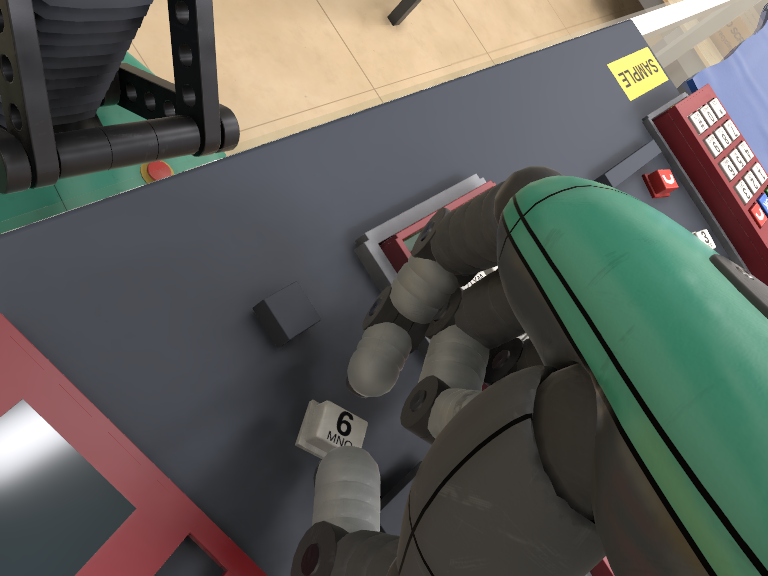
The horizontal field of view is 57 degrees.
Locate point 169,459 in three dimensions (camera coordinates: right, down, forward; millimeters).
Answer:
(-50, 40, 164)

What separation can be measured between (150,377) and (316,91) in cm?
151.5

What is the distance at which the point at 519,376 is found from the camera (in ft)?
0.343

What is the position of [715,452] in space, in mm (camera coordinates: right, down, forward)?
(36, 18, 77)

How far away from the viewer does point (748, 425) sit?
77 mm

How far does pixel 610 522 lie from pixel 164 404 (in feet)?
0.379

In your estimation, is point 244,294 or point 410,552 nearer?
point 410,552

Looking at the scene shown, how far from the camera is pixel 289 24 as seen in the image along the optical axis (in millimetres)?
1639

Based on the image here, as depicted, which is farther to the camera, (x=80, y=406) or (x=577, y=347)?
(x=80, y=406)

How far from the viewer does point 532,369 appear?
0.106 m

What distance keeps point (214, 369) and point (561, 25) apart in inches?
101.39

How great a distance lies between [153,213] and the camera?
0.186 metres

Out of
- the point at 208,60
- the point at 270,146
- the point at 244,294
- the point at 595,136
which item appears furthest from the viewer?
the point at 208,60

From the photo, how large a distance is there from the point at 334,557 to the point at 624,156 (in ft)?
0.918

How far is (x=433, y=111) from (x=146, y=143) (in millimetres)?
524

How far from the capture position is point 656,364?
0.088 metres

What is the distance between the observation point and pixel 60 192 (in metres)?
0.875

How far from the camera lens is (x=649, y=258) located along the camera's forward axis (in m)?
0.104

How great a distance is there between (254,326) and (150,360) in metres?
0.031

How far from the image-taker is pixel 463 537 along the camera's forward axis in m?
0.102

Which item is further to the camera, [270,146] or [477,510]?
[270,146]

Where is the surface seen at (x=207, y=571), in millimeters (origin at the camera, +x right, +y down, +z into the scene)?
(-40, 64, 160)

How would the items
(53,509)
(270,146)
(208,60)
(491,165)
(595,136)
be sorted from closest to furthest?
(53,509) < (270,146) < (491,165) < (595,136) < (208,60)
